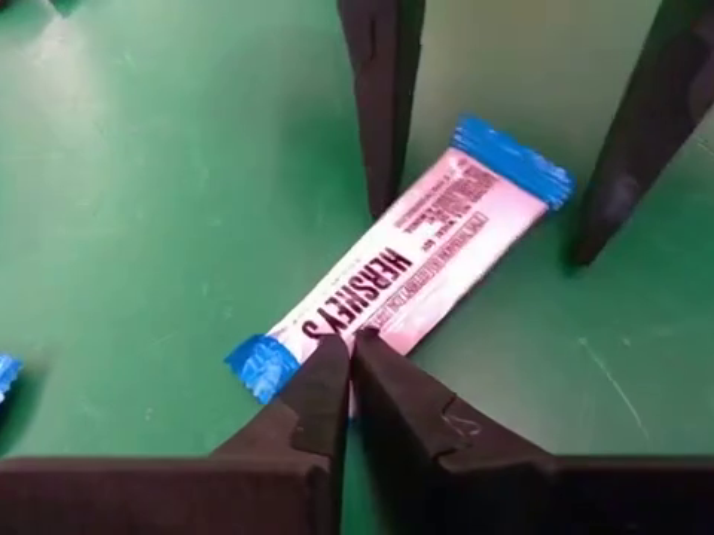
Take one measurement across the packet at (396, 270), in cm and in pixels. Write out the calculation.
True size ≈ 2.9 cm
Edges: (362, 237), (443, 316)
Size in the image = √((443 − 362)² + (316 − 237)²) = 113 px
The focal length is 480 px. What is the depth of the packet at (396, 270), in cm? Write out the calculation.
Depth = focal length × true size ÷ size in the image = 480 × 2.9 ÷ 113 = 12.3 cm
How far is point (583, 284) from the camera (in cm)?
11.8
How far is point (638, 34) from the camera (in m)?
0.157
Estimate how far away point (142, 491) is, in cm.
3.5
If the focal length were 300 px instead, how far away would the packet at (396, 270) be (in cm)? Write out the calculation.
Depth = focal length × true size ÷ size in the image = 300 × 2.9 ÷ 113 = 7.7 cm
